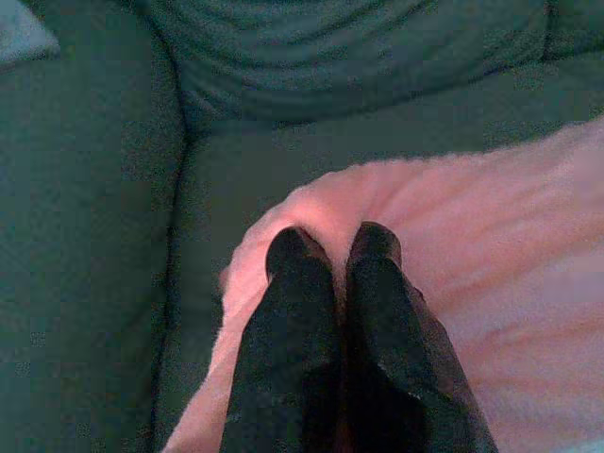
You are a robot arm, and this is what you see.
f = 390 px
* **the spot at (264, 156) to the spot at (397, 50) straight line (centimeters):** 20
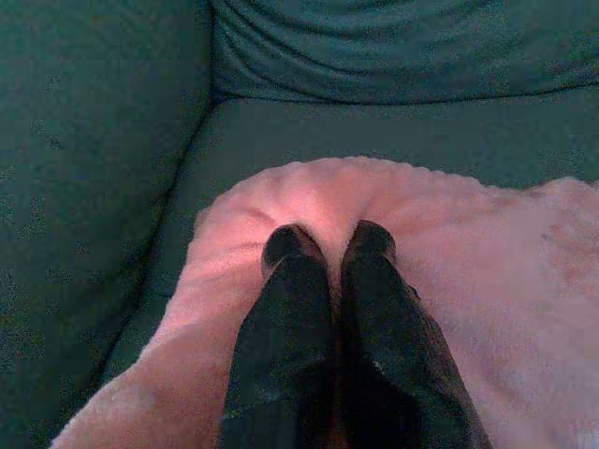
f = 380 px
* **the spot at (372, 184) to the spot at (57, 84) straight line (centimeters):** 22
